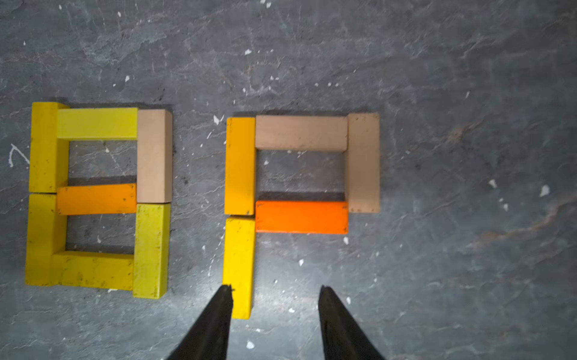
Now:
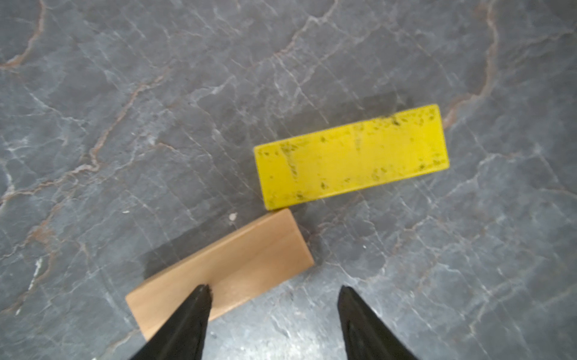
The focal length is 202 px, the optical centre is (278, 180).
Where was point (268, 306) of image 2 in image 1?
out of view
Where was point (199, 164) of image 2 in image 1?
out of view
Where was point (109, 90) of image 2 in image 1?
out of view
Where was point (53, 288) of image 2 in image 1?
out of view
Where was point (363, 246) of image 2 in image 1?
out of view
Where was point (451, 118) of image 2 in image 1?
out of view
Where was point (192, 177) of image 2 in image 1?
out of view
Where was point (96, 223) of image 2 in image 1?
out of view
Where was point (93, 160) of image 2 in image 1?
out of view
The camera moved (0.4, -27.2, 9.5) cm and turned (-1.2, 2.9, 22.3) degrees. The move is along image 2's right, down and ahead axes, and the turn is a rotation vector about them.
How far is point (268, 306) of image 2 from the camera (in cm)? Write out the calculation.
Same point in image 1: out of view, so can't triangulate
Estimated depth ≈ 11.2 cm
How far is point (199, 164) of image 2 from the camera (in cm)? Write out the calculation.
Same point in image 1: out of view, so can't triangulate
Estimated depth ≈ 11.0 cm
